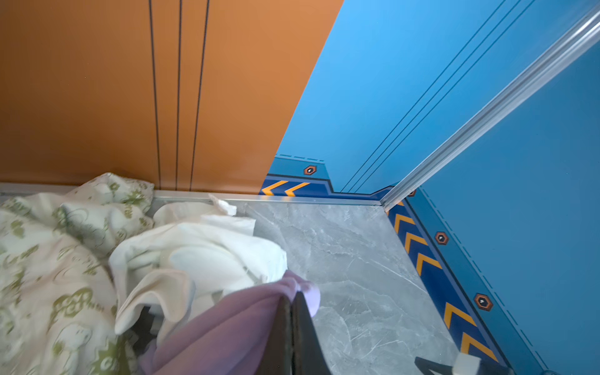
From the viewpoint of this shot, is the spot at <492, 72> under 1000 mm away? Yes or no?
Yes.

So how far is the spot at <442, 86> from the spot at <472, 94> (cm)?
12.8 cm.

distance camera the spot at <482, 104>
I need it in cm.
64.1 cm.

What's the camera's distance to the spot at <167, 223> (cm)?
47.1 cm.

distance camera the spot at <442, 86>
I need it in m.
0.550 m.

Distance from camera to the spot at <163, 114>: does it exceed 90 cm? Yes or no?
No.

